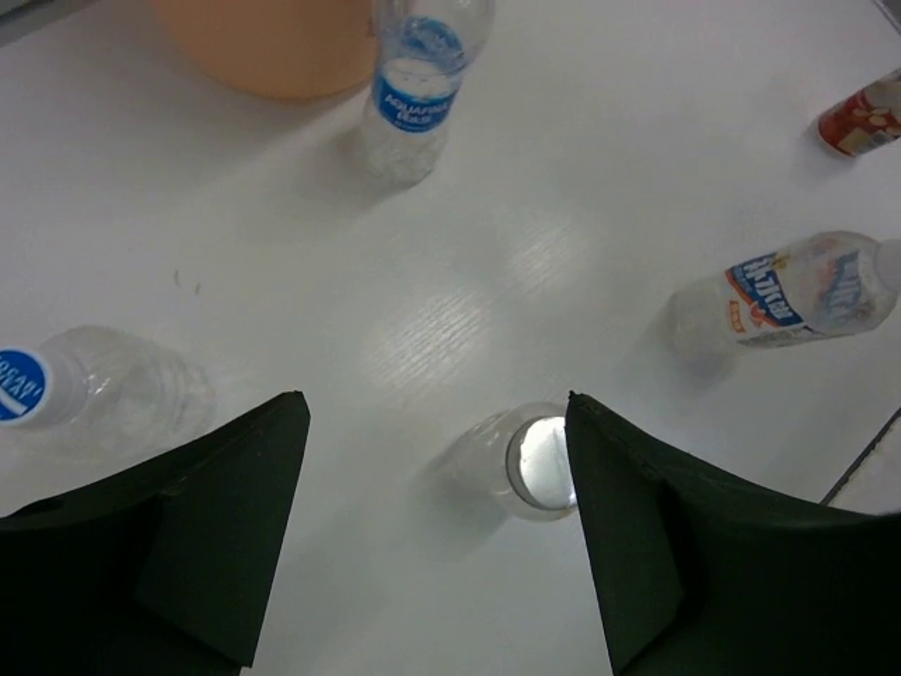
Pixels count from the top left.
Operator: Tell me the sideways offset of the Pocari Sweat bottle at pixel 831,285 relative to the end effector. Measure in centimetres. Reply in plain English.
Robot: The TCP must translate sideways to align with the Pocari Sweat bottle at pixel 831,285, by 24 cm right.
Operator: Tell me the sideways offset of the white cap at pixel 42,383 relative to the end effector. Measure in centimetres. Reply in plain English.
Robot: The TCP must translate sideways to align with the white cap at pixel 42,383, by 14 cm left.
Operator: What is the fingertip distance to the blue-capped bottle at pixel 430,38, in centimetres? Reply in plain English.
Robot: The distance from the fingertips to the blue-capped bottle at pixel 430,38 is 24 cm.
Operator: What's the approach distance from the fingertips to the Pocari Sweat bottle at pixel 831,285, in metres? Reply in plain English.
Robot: In the gripper's forward direction, the gap from the tips to the Pocari Sweat bottle at pixel 831,285 measures 0.16 m.
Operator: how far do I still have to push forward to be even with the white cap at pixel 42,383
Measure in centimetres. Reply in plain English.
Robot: Ignoring sideways offset, the white cap at pixel 42,383 is ahead of the fingertips along the tool axis by 3 cm.
